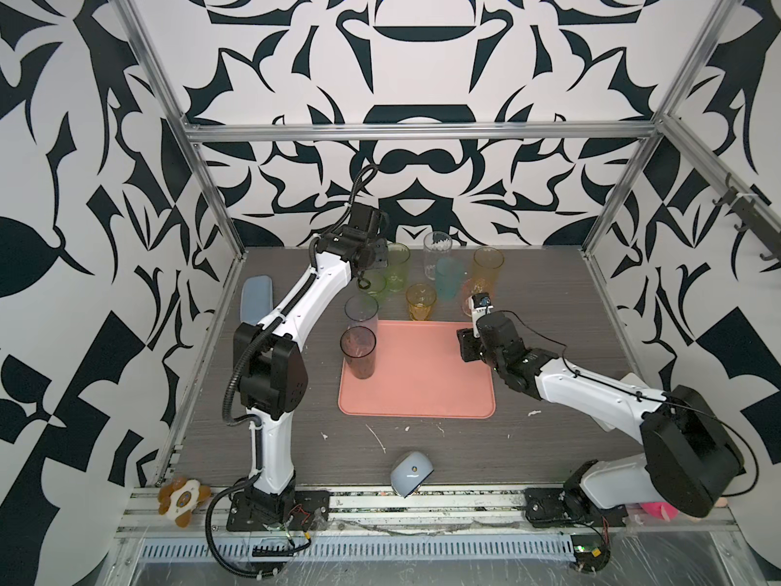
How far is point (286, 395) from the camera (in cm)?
53.1
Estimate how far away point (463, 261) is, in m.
1.03
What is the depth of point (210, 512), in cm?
68.6
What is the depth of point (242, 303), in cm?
106.2
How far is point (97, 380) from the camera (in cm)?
69.9
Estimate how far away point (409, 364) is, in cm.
96.2
